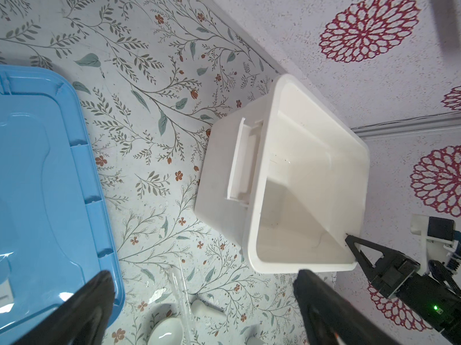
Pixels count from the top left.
Toward which side of the frame must the white bin at (284, 183) be moved to get to the blue lid? Say left or right.

Left.

Which way, closer to the camera or farther from it, must the blue lid be carried to arrive at the white bin at (284, 183)?

Farther.

Relative to where the blue lid is in the frame, is the white bin at (284, 183) up or down?

Up.

Is the white bin at (284, 183) too big across to fit between gripper fingers set to 0.4 meters?

No.

